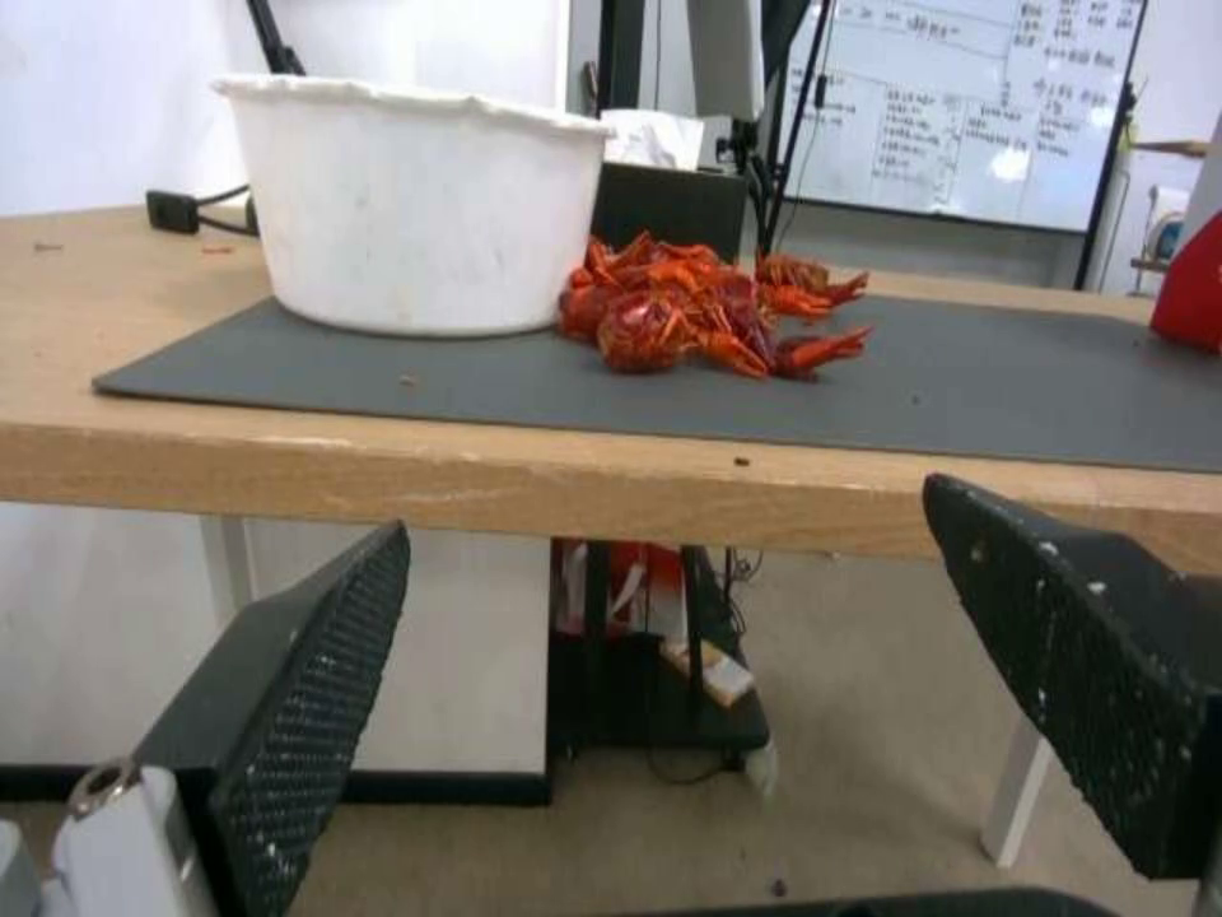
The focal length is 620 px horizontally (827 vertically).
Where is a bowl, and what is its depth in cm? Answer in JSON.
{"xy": [406, 210], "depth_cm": 29.9}
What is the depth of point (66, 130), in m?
0.75
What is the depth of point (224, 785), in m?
0.07
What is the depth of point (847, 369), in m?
0.35
